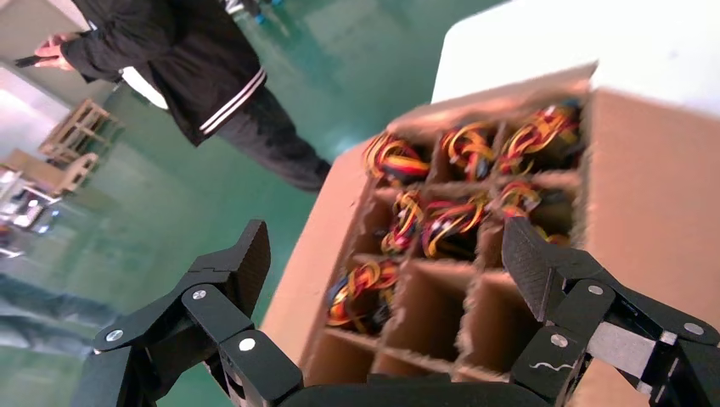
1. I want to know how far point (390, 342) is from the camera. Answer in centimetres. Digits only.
36.8
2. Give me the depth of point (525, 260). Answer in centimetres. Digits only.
13.5
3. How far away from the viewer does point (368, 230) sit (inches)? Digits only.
18.8
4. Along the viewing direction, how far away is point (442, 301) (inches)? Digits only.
17.9
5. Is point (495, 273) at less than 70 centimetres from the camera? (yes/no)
yes
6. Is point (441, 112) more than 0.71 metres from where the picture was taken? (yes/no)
no
